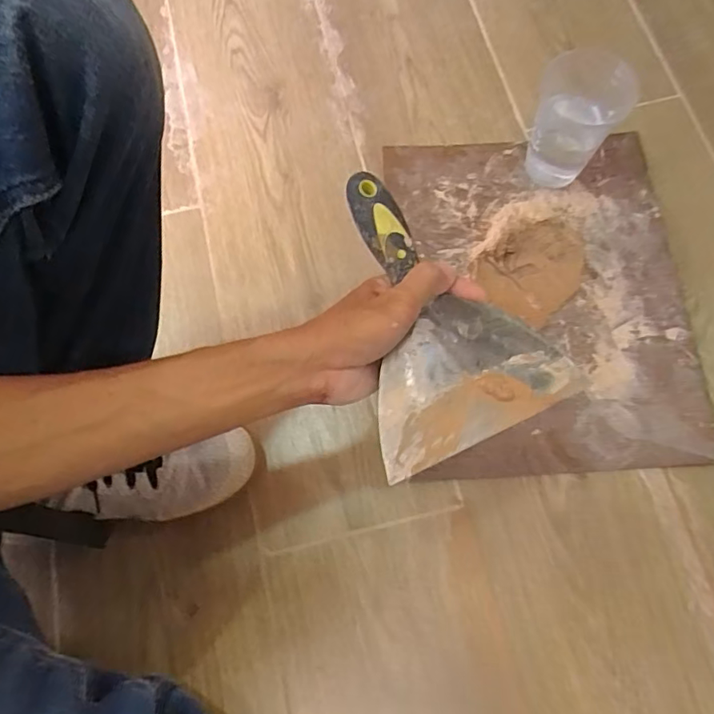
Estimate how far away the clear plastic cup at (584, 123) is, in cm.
59.3
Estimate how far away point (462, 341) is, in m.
0.356
